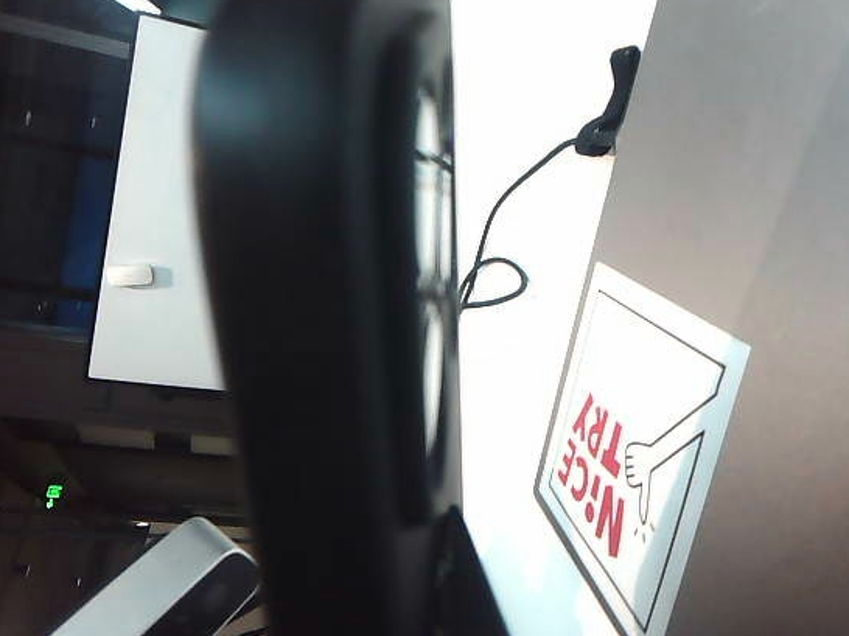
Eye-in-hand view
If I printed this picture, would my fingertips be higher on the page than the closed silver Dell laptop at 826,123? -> No.
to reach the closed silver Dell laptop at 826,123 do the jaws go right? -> Yes
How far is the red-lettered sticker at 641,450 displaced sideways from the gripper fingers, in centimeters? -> Roughly 5.5 cm to the right for the red-lettered sticker at 641,450.
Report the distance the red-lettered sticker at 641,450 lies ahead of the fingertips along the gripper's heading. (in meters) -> 0.087 m in the pointing direction.
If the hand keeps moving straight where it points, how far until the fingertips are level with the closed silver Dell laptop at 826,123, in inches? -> 3.6 in from the fingertips.
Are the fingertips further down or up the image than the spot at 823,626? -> The fingertips are further up in the image.
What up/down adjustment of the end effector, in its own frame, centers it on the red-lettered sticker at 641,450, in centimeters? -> In the tool frame, the vertical correction needed to align with the red-lettered sticker at 641,450 is 7.4 cm down.
